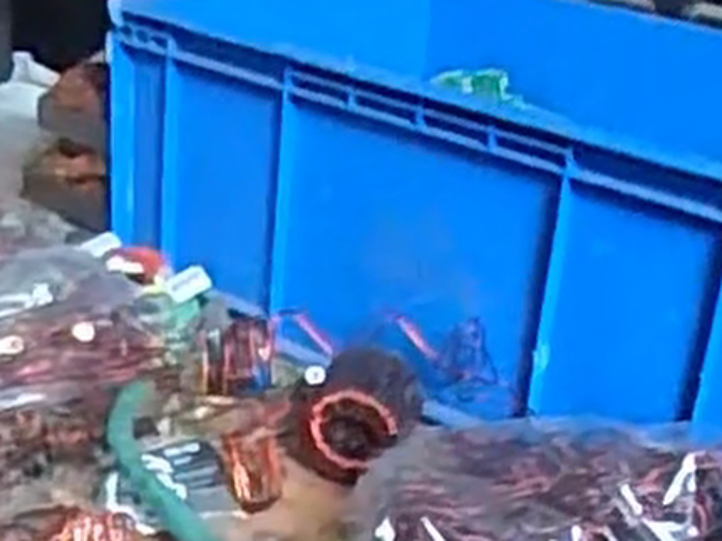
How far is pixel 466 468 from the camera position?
597mm

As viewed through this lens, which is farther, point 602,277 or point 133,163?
point 133,163

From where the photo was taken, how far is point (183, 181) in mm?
820

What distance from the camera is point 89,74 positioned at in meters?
0.87

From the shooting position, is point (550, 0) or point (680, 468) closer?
point (680, 468)

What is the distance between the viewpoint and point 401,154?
71.6 cm

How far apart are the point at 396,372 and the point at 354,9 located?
1.218ft

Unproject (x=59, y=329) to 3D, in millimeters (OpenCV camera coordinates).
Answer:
(-156, 31, 681)

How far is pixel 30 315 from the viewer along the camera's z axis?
0.67 meters

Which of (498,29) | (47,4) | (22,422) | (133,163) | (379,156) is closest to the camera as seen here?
(22,422)

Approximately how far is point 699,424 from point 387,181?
0.22 meters

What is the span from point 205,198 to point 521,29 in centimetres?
32.2

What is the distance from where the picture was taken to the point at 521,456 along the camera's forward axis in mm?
596

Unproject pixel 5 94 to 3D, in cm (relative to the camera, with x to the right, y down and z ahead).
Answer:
(-28.9, -14.2, 108.4)

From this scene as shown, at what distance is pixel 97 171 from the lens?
86.9 centimetres

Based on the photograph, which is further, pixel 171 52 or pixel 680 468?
pixel 171 52

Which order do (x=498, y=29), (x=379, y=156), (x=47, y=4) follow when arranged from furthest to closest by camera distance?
1. (x=47, y=4)
2. (x=498, y=29)
3. (x=379, y=156)

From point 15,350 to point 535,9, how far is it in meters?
0.53

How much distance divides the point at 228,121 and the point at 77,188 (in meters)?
0.15

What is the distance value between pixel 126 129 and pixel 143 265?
0.304 ft

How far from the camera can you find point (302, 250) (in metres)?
0.78

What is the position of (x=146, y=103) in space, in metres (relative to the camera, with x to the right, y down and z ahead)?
(-0.132, -0.103, 0.818)

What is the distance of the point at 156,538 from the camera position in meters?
0.61
